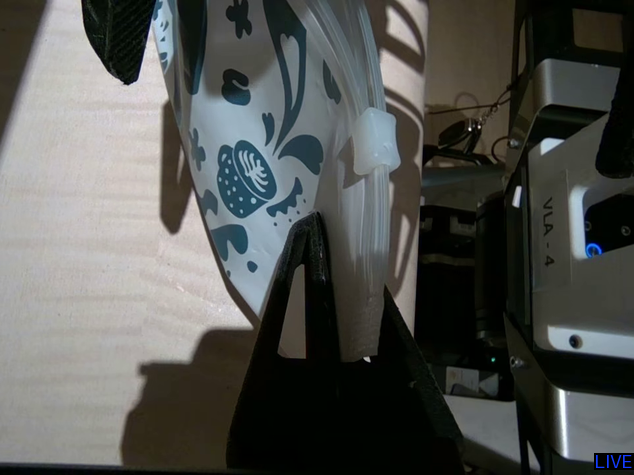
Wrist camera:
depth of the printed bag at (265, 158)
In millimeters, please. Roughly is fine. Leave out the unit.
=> 136
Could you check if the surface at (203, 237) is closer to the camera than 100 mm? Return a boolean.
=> false
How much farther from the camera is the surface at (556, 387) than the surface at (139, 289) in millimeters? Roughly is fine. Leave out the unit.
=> 177
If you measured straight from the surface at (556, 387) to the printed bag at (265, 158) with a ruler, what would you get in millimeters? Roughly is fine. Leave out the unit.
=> 340
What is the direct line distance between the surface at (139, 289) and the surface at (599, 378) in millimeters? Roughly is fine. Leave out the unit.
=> 376
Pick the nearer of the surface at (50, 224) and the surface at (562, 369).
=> surface at (50, 224)
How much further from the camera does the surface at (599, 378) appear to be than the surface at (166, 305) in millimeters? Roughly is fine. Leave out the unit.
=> 187
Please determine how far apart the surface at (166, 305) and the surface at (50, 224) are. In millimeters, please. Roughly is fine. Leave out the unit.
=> 63
